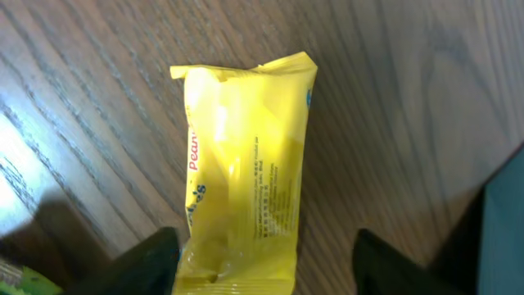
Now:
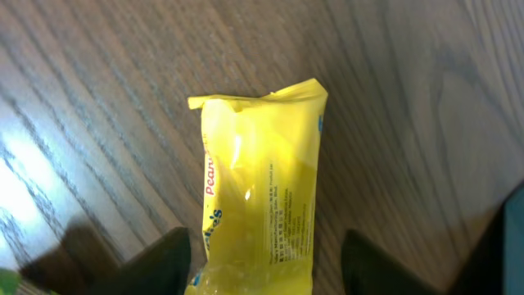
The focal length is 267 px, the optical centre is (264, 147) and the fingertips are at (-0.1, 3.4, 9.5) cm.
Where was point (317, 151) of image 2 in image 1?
[304, 125]
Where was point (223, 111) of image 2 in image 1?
[206, 80]
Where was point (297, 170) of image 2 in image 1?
[284, 144]
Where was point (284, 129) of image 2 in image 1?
[271, 103]
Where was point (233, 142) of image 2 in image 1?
[217, 114]
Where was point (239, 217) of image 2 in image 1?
[222, 192]
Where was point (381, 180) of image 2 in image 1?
[368, 159]
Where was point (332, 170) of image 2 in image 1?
[319, 148]
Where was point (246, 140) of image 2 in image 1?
[230, 112]
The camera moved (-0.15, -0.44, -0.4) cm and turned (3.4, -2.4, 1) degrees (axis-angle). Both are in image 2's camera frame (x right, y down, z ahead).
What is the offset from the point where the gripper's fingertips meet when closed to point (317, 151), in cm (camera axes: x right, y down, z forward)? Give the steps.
Match in image 1: (304, 125)
Lens distortion: small
With the camera's turn undone = (304, 125) rotated by (-3.4, 2.4, -1) degrees = (315, 140)
Disparity in y = 140 - 151 = -11 px
Pixels from centre = 140 - 147 = -7 px
Depth = (focal length * move down - pixels from centre * move ahead) / disparity = (267 * (-0.44) - (-7) * (-0.4)) / (-11) = (-117.48 - 2.8) / (-11) = -120.28 / (-11) = 10.9 cm
Right of the camera = (x - centre x) * depth / focal length = (317 - 264) * 10.9 / 267 = 2.2 cm
Down from the camera = (y - centre y) * depth / focal length = (151 - 147) * 10.9 / 267 = 0.2 cm
From the fingertips = (right, down, depth) - fingertips = (2.2, 0.2, 10.9) - (-0.1, 3.4, 9.5) = (2.3, -3.2, 1.4) cm
Between the fingers? no
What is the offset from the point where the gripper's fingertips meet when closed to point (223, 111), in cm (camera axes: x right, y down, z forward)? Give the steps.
Match in image 1: (206, 80)
Lens distortion: small
With the camera's turn undone = (206, 80) rotated by (-3.4, 2.4, -1) degrees = (217, 98)
Disparity in y = 98 - 111 = -13 px
Pixels from centre = 98 - 147 = -49 px
Depth = (focal length * move down - pixels from centre * move ahead) / disparity = (267 * (-0.44) - (-49) * (-0.4)) / (-13) = (-117.48 - 19.6) / (-13) = -137.08 / (-13) = 10.5 cm
Right of the camera = (x - centre x) * depth / focal length = (223 - 264) * 10.5 / 267 = -1.6 cm
Down from the camera = (y - centre y) * depth / focal length = (111 - 147) * 10.5 / 267 = -1.4 cm
From the fingertips = (right, down, depth) - fingertips = (-1.6, -1.4, 10.5) - (-0.1, 3.4, 9.5) = (-1.5, -4.8, 1.0) cm
Between the fingers? no
